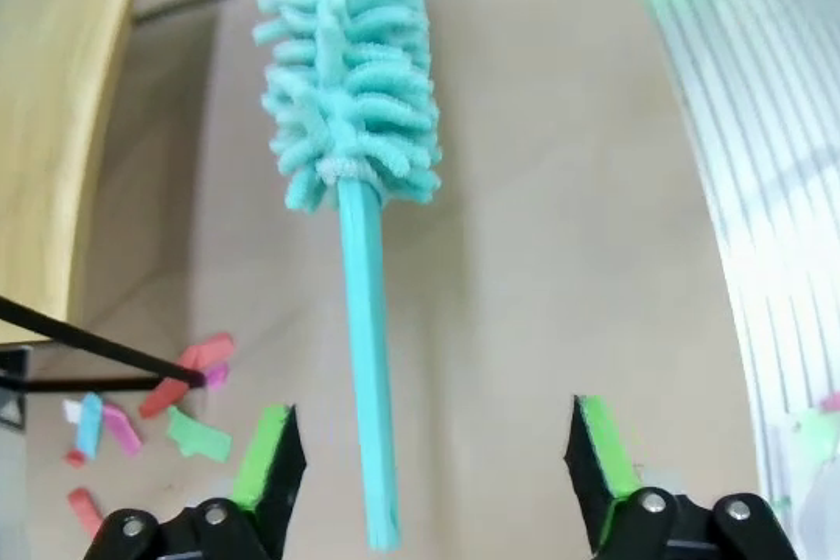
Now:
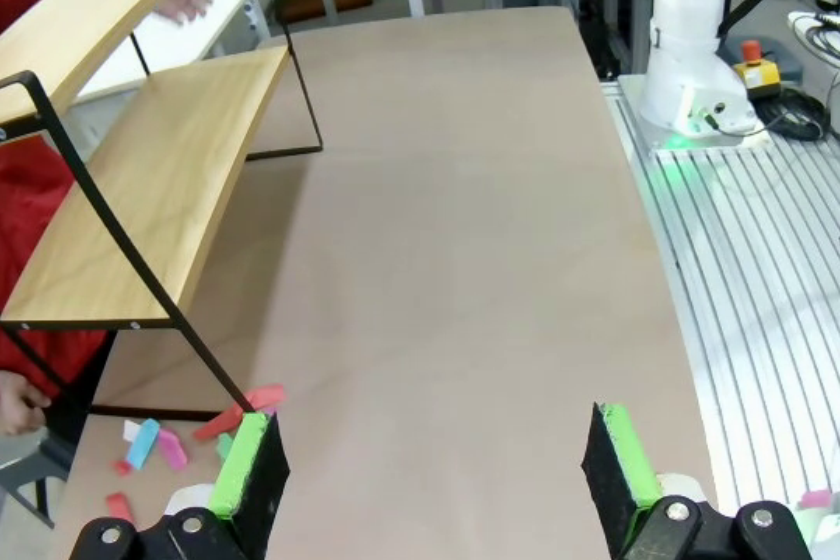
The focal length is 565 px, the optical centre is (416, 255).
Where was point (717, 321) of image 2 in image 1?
[735, 177]
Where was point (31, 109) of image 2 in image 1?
out of view
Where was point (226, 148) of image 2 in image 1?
[92, 51]
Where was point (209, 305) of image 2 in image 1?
[125, 231]
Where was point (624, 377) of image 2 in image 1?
[649, 294]
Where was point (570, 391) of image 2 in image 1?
[584, 316]
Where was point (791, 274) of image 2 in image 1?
[813, 121]
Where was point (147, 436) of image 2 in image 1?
[91, 416]
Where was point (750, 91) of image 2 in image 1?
out of view
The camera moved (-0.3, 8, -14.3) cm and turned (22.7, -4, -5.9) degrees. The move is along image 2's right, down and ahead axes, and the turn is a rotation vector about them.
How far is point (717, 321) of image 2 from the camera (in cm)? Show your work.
In image 1: (735, 177)
Lens distortion: too large to triangulate
Depth by eye ≈ 64.3 cm
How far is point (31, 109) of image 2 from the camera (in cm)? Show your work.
In image 1: out of view, so can't triangulate
Depth by eye ≈ 24.1 cm
